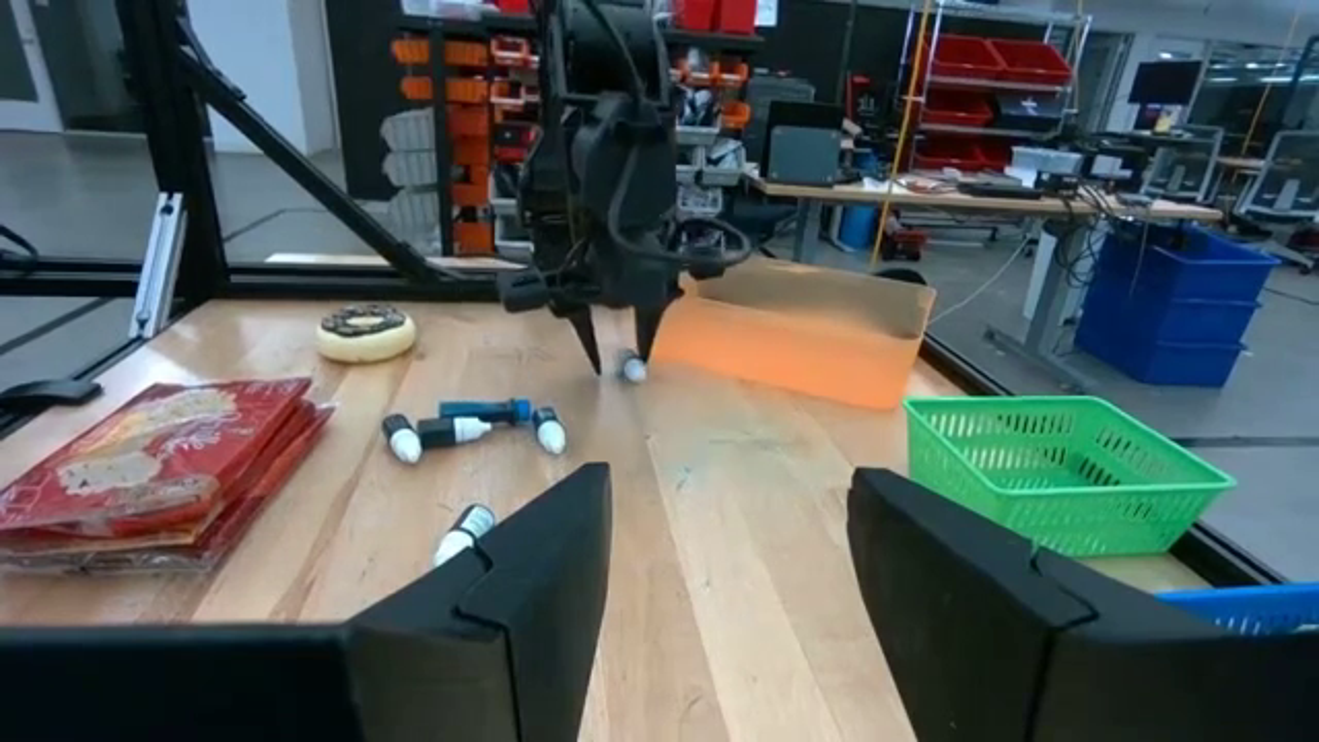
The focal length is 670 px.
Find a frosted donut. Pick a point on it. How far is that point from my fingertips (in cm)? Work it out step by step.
Where the fingertips would meet: at (726, 490), depth: about 10.9 cm
Frosted donut: at (367, 330), depth: about 58.0 cm
Forward = object depth - fingertip depth = 58.0 - 10.9 = 47.1 cm
Right of the fingertips: about -26.7 cm
Down from the fingertips: about -5.8 cm
Straight-line distance = sqrt(forward^2 + right^2 + down^2) = sqrt(47.1^2 + (-26.7)^2 + (-5.8)^2) = 54.5 cm
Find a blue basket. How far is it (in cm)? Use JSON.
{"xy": [1192, 266], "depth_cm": 266.3}
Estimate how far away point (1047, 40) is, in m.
4.418
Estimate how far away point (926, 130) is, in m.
4.527
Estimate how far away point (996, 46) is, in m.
4.404
